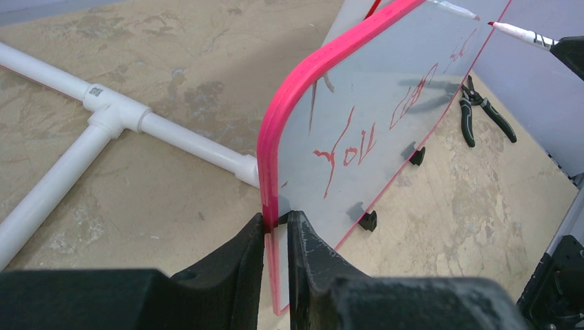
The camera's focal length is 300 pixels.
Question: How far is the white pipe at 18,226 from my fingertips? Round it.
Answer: 28 centimetres

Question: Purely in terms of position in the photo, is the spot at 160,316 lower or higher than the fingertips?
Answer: lower

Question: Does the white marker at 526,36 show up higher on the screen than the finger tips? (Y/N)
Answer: Y

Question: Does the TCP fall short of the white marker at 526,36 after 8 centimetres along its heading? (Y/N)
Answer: Y

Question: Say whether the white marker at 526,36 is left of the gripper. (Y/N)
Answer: N

